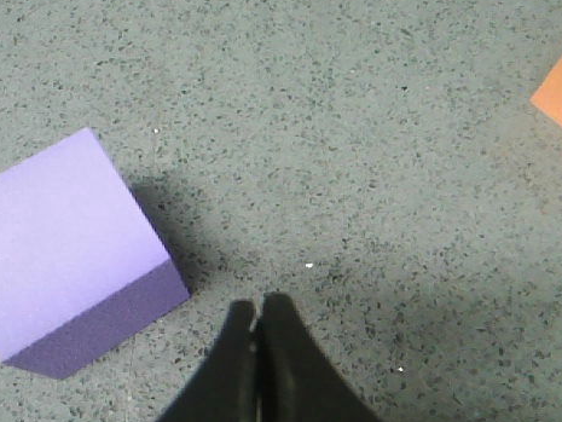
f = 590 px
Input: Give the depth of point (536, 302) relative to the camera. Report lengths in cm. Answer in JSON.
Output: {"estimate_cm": 25.7}
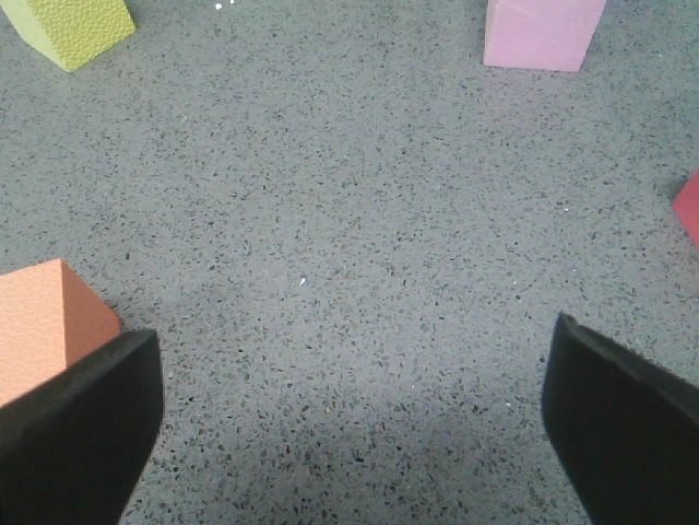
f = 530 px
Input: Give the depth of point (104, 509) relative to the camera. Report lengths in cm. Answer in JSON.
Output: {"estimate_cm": 7.8}
